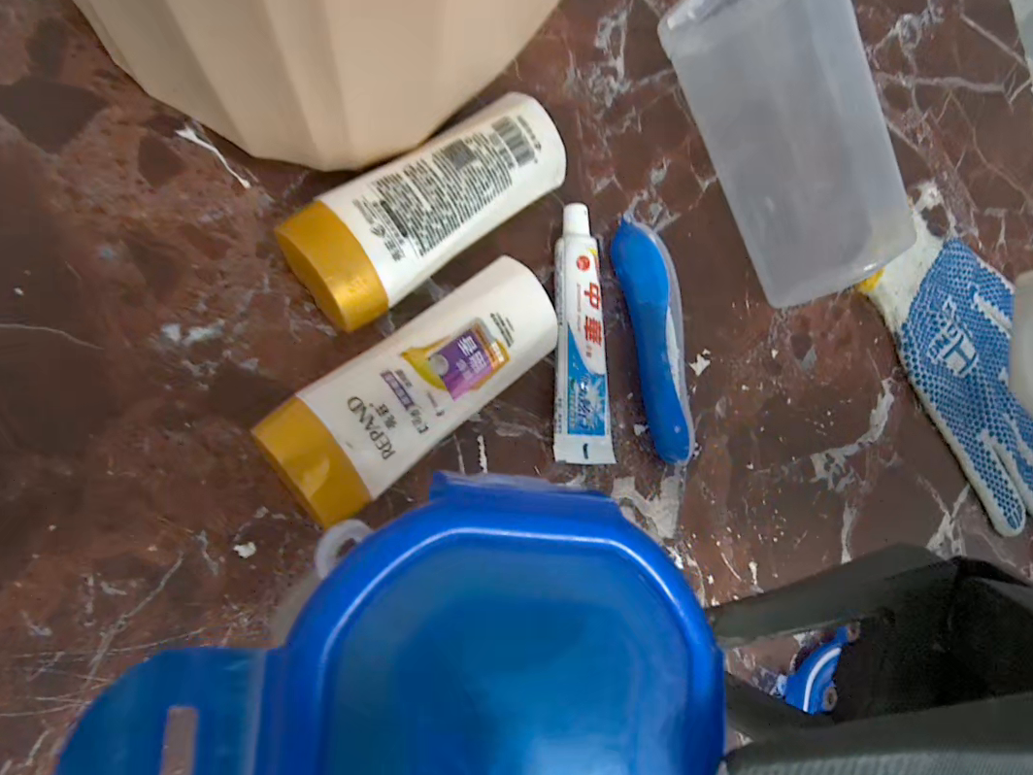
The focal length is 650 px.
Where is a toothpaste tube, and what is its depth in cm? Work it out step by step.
Position in the image: (580, 442)
Endpoints: (565, 205), (584, 463)
Size in pixels = √((584 − 565)² + (463 − 205)²) = 259 px
Real size ≈ 10.7 cm
Distance = focal length × real size / size in pixels = 650 × 10.7 / 259 = 26.9 cm
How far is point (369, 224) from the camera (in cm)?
23.2
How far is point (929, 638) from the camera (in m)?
0.17
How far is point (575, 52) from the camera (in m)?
0.32
